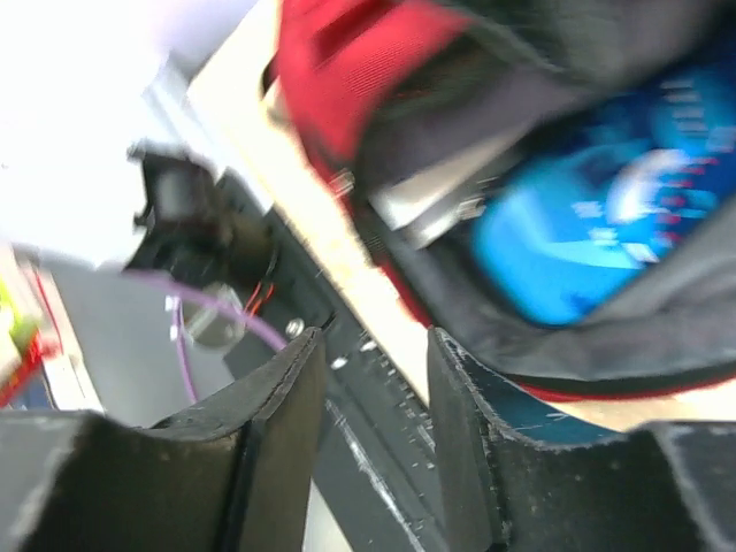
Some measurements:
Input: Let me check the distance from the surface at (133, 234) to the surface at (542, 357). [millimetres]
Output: About 262 mm.
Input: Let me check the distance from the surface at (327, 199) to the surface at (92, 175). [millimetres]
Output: About 194 mm.
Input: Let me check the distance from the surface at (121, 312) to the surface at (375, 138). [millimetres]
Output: About 404 mm.
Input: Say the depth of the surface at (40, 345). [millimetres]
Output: About 504 mm.
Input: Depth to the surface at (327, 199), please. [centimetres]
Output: About 41.8 cm.
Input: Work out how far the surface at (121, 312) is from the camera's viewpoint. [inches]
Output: About 19.7 in.
